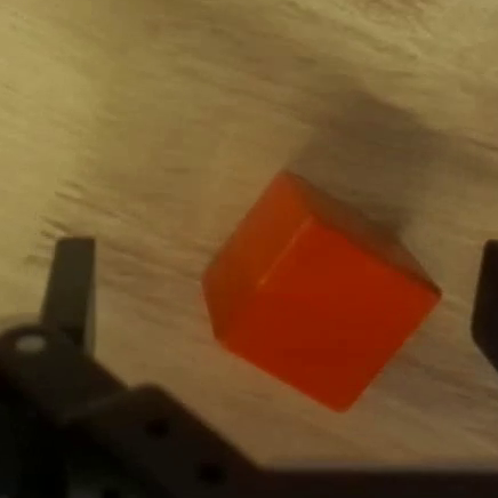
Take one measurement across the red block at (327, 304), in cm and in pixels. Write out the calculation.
Real span ≈ 4.1 cm
Endpoints: (233, 233), (394, 355)
Apparent span = √((394 - 233)² + (355 - 233)²) = 202 px
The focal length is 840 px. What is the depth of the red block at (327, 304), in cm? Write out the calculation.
Distance = focal length × real span / apparent span = 840 × 4.1 / 202 = 17.0 cm
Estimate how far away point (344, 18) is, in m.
0.17
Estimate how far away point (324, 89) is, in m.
0.18
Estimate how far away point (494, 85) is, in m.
0.18
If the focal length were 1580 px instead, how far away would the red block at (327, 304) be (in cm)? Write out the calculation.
Distance = focal length × real span / apparent span = 1580 × 4.1 / 202 = 32.1 cm
